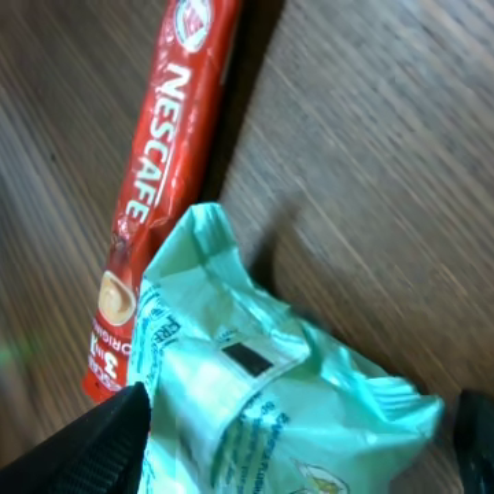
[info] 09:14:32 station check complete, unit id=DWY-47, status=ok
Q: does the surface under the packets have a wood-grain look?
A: yes, it has a brown wood-grain look.
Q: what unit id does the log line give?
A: the unit id is DWY-47.
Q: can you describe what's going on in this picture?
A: a crinkly mint-green packet and a long red nescafe stick are lying on a brown wood-grain surface. the green packet is in front and partly covers the stick. dark gripper fingers show at the lower left and right edges.
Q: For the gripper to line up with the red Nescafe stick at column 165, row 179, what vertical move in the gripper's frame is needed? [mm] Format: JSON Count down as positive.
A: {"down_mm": -36}
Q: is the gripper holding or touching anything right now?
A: nothing clearly gripped
